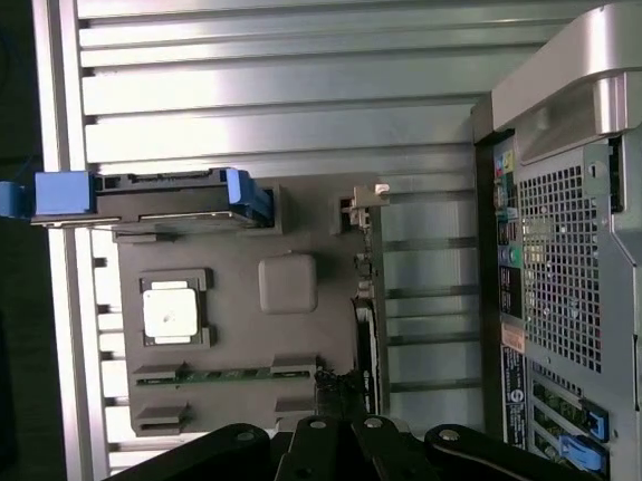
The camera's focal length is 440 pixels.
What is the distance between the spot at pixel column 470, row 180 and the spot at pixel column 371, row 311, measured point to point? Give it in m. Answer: 0.155 meters
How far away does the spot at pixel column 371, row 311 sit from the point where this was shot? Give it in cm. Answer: 28.6 centimeters
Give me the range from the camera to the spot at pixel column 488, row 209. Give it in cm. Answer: 34.7 centimeters
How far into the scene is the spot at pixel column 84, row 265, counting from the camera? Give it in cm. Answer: 37.1 centimeters
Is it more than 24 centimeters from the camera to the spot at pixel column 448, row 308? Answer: Yes
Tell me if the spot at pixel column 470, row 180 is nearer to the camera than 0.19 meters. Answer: No
